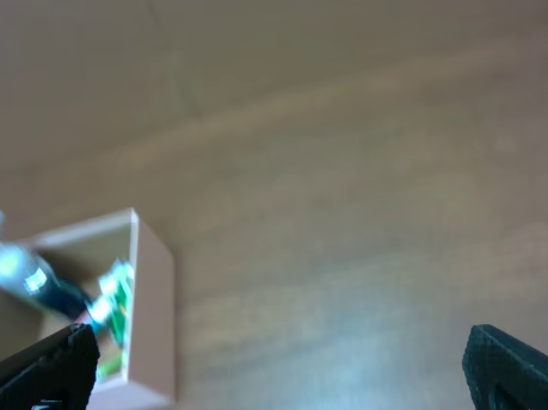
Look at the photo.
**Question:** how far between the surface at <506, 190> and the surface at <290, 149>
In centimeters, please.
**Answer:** 29.7

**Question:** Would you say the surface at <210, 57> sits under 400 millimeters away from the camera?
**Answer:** no

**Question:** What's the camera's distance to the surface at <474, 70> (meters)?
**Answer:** 0.616

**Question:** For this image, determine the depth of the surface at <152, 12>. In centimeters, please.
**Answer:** 55.2

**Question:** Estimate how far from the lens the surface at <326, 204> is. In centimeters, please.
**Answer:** 52.0

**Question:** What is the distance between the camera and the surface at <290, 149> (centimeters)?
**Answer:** 59.9

